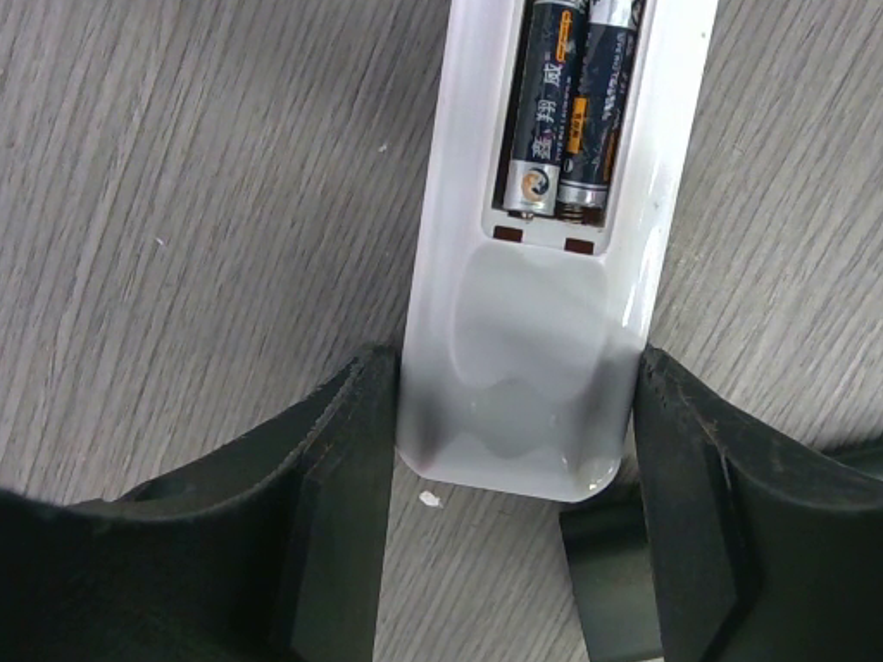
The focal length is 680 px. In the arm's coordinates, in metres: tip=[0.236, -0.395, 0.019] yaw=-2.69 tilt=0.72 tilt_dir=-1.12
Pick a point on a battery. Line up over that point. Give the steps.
Battery: pixel (556, 31)
Where the gripper would land: (517, 360)
Gap right in the picture: about 0.007 m
Gap up in the picture: about 0.065 m
Picture right, in the arm's axes = (cos(yaw), sin(yaw)) = (cos(-2.69), sin(-2.69)) = (-0.900, -0.436)
Picture up, in the arm's axes = (-sin(yaw), cos(yaw)) = (0.436, -0.900)
Move = gap right * picture right + gap up * picture up = 0.007 * (-0.900, -0.436) + 0.065 * (0.436, -0.900) = (0.022, -0.062) m
New position = tip + move = (0.236, -0.395) + (0.022, -0.062) = (0.258, -0.457) m
Distance to move = sqrt(0.022^2 + (-0.062)^2) = 0.066 m
Lined up already (within 0.02 m)? 0.066 >= 0.02, so no
